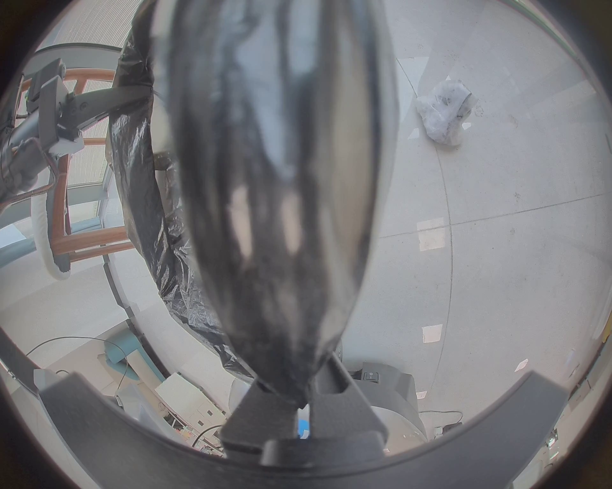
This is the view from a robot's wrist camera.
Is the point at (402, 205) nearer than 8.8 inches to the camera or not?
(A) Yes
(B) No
(B) No
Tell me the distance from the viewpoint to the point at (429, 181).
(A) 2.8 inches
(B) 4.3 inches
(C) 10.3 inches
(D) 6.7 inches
(C) 10.3 inches
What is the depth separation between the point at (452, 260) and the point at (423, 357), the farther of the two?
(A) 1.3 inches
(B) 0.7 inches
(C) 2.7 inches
(C) 2.7 inches
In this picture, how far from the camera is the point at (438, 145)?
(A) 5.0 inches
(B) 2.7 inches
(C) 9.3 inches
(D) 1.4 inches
(C) 9.3 inches
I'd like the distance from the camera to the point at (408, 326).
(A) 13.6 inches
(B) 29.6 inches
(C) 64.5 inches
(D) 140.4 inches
(A) 13.6 inches
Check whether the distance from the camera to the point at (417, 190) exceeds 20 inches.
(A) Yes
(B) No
(B) No
